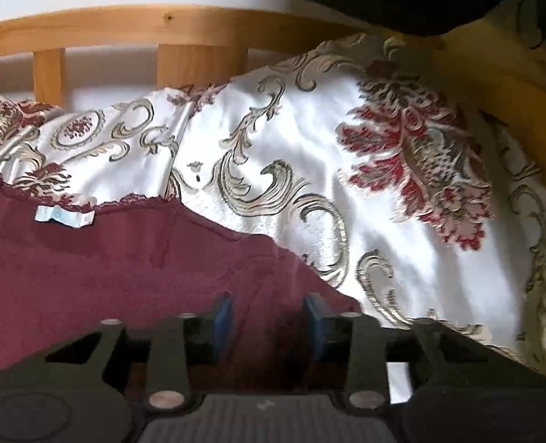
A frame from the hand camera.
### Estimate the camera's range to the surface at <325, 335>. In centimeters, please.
9.1 cm

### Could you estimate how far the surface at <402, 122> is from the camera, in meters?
0.273 m

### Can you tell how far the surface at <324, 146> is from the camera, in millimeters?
269 mm

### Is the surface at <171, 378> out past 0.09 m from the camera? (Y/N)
N

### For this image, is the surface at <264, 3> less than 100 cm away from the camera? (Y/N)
Y

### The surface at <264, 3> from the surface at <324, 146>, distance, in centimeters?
32.3 cm

